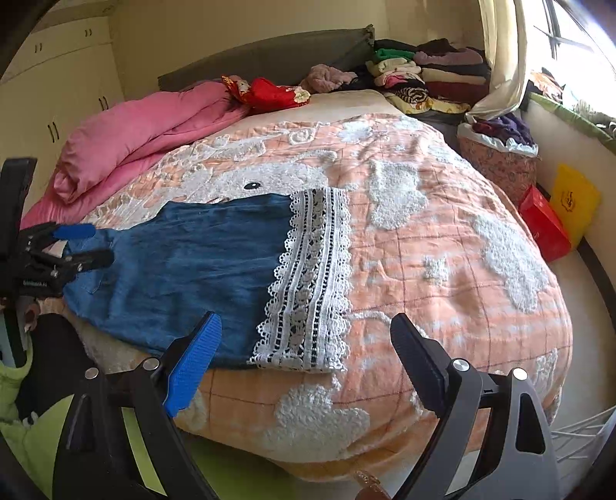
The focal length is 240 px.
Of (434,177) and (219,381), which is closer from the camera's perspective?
(219,381)

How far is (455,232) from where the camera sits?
23.5 centimetres

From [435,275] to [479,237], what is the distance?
0.093 metres

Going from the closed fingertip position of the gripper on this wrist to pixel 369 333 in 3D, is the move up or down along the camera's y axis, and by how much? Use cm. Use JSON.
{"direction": "down", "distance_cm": 2.7}

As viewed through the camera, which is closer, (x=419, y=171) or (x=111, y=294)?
(x=111, y=294)

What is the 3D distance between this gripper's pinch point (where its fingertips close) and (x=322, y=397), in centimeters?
7.7

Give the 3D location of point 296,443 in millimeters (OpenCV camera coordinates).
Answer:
(-8, 162, 153)

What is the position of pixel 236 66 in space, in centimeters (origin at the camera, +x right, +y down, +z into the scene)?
(-62.9, -170.7, 158.9)

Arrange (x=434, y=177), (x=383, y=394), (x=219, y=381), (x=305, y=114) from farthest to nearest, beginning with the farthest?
1. (x=305, y=114)
2. (x=434, y=177)
3. (x=219, y=381)
4. (x=383, y=394)

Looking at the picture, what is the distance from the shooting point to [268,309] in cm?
19.3

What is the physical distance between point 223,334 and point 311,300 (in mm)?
84

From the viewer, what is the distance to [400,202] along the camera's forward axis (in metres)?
0.291

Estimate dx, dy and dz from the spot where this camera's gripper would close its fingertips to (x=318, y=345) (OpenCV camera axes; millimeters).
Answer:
(8, 26, 20)

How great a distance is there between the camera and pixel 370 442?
0.464 ft

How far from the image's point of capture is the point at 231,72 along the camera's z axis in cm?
162.7

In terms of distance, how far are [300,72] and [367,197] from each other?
1934 millimetres

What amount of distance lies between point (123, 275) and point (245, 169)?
1.005 ft

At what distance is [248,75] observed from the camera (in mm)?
1632

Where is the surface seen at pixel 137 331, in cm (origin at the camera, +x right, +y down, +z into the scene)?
(-18.9, 8.8, 20.5)

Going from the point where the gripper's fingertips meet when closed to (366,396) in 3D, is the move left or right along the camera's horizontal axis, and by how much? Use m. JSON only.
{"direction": "right", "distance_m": 0.044}

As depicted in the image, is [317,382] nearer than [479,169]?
Yes

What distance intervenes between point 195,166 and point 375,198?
43.2 centimetres

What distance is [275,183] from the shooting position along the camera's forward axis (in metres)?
0.376

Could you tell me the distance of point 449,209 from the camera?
264mm

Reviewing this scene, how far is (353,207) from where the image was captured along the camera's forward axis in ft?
0.952

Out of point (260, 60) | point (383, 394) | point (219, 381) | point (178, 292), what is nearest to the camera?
point (383, 394)

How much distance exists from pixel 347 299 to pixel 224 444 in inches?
7.61
